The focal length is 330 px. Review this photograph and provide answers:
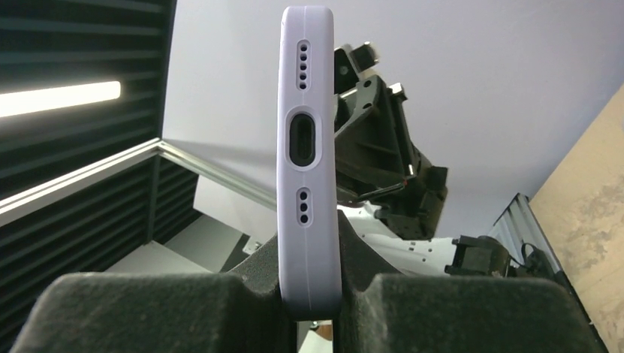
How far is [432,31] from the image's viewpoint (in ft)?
2.063

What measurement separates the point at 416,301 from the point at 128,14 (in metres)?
3.007

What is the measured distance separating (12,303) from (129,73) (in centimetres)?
187.0

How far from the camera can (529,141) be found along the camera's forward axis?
2.120 feet

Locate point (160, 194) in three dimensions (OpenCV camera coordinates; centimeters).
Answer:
(-152.2, 18.6, 329.3)

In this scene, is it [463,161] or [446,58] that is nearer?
[446,58]

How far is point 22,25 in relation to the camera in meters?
1.917

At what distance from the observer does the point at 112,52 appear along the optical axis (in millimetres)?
2415

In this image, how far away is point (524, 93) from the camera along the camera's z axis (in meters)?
0.616

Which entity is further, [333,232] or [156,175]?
[156,175]

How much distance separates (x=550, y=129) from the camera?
624 millimetres

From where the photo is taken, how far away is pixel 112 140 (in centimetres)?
264.8

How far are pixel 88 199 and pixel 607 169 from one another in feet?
9.948

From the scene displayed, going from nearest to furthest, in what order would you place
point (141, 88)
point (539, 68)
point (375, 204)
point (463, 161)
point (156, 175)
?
point (375, 204) < point (539, 68) < point (463, 161) < point (141, 88) < point (156, 175)

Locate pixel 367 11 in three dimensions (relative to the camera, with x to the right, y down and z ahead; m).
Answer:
(0.112, -0.330, 0.654)

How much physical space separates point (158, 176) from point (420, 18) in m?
3.086

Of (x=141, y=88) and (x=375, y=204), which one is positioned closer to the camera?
(x=375, y=204)

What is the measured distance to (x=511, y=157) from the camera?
67.0cm

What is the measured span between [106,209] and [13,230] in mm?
637

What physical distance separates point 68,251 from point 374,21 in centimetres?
300.3

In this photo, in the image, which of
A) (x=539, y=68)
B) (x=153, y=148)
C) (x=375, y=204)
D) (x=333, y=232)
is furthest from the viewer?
(x=153, y=148)

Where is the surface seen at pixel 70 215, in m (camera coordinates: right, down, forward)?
(-1.857, 0.299, 2.522)

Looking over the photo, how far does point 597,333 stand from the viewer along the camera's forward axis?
37.7cm
